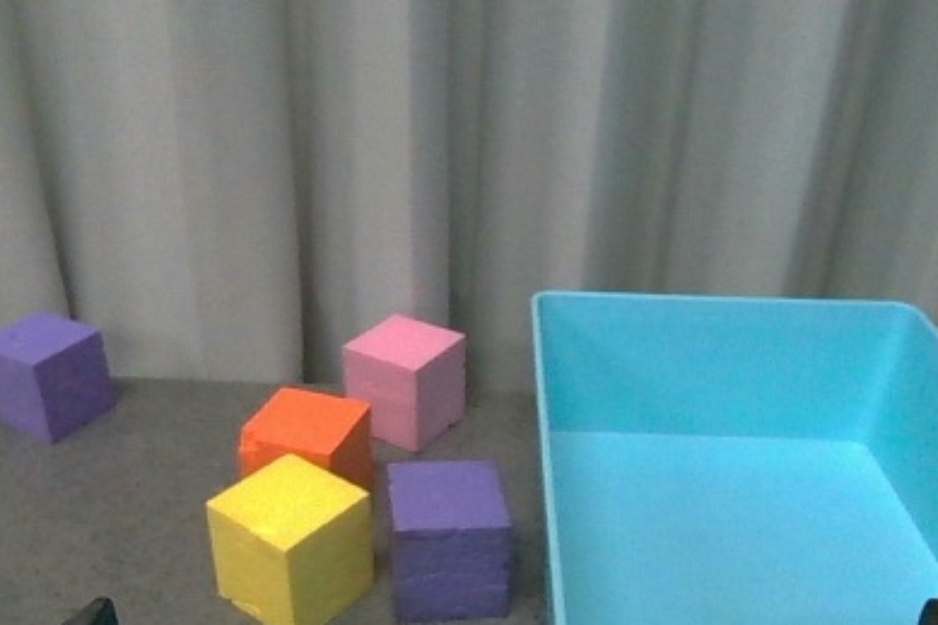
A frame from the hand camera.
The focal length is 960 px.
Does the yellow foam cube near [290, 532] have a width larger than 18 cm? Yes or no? no
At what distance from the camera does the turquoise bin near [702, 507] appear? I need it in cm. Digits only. 56.9
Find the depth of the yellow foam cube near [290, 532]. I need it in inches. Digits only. 17.8
